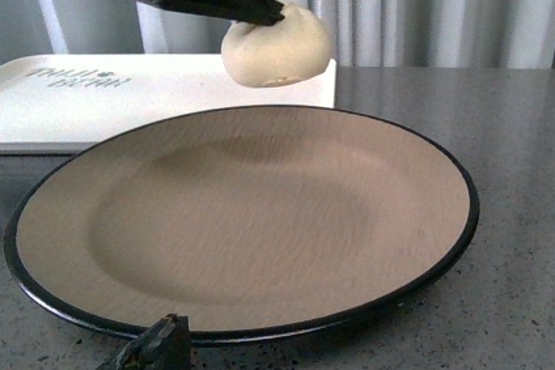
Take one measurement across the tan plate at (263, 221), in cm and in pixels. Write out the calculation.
Real span ≈ 21.2 cm
Opposite edges: (5, 245), (478, 204)
Span in the image = √((478 - 5)² + (245 - 204)²) = 475 px
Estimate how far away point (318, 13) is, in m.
0.619
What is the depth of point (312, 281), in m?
0.251
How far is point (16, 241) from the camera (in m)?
0.222
